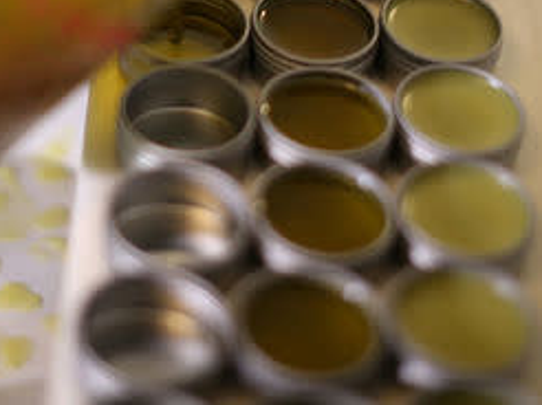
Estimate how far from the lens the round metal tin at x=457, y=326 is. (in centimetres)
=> 51.4 centimetres
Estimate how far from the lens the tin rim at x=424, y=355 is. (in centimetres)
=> 49.3 centimetres
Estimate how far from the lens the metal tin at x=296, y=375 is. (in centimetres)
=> 48.4 centimetres
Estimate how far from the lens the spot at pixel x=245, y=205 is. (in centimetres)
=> 53.3 centimetres
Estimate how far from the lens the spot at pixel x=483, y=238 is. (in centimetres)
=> 54.7 centimetres
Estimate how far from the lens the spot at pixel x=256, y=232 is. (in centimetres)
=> 53.0 centimetres
